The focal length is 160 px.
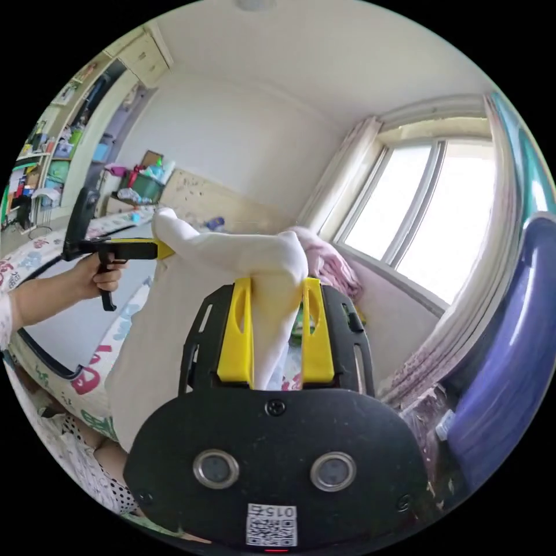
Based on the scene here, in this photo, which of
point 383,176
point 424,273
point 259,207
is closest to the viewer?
point 424,273

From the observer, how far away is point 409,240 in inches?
44.19

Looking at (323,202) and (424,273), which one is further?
(323,202)

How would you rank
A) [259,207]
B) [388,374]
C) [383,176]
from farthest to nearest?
[259,207] → [383,176] → [388,374]

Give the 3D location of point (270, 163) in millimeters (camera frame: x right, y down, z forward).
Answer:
(-119, -1616, 1912)

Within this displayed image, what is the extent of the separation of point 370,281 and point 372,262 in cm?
19.1

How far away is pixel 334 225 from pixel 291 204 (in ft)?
2.549

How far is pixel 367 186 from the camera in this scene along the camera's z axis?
5.411ft

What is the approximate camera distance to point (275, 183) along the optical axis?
2.056 m

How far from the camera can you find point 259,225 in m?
2.251

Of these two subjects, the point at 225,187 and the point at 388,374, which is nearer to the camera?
the point at 388,374

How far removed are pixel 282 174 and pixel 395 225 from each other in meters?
1.609

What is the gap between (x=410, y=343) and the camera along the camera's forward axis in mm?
653

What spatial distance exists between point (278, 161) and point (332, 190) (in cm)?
97.6

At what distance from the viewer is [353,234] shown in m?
1.788

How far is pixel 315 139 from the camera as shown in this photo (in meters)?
1.849

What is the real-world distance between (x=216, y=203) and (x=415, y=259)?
2298 mm

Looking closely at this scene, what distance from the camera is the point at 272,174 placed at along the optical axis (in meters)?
1.990

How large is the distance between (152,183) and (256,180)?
136.1 cm

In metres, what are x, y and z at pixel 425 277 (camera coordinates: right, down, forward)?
(1.074, -0.031, 0.920)

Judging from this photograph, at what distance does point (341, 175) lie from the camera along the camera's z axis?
148.9 centimetres

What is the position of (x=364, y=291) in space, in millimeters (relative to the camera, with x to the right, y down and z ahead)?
(606, 68, 1071)

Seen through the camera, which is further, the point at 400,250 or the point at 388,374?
the point at 400,250
